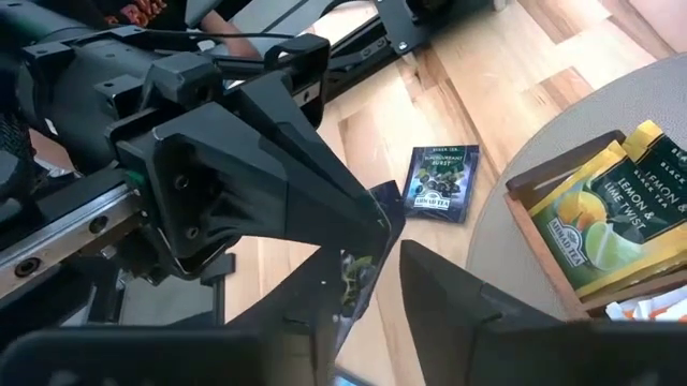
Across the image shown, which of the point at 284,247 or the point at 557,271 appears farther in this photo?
the point at 284,247

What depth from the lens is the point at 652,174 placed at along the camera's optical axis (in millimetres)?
182

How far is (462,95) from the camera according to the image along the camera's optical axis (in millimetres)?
350

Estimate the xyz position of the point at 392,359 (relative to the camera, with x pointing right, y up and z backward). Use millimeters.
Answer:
(42, -135, -284)

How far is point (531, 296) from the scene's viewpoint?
9.76 inches

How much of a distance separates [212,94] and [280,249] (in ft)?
0.932

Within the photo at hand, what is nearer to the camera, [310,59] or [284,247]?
[310,59]

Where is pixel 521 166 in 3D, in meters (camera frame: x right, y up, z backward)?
(0.151, 0.024, -0.289)

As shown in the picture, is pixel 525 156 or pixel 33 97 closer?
pixel 33 97

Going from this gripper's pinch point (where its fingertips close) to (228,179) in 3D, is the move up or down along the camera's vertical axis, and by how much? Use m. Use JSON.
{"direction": "up", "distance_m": 0.024}

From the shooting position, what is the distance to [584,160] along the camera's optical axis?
0.211m

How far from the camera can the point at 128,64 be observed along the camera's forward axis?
132mm

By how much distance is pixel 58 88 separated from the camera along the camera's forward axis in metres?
0.134

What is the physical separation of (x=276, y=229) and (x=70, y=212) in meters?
0.064

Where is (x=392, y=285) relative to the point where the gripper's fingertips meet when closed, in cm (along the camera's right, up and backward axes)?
(3.5, -6.2, -20.1)

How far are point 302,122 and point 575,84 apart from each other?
0.277 m

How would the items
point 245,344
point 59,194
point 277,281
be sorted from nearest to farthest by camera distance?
point 245,344 < point 59,194 < point 277,281

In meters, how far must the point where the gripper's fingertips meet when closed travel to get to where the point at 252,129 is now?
0.058

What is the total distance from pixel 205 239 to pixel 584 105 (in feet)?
0.996

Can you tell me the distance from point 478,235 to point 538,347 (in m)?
0.257

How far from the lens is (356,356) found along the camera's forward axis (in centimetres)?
30.1

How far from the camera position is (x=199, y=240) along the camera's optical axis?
0.137 metres

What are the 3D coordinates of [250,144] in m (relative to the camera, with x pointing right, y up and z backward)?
(-0.030, 0.017, -0.114)

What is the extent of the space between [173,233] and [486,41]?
0.363 metres

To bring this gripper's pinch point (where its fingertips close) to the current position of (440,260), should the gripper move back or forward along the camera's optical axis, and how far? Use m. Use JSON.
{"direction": "back", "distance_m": 0.020}

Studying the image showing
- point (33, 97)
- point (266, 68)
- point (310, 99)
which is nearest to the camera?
point (33, 97)

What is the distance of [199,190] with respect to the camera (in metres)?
0.126
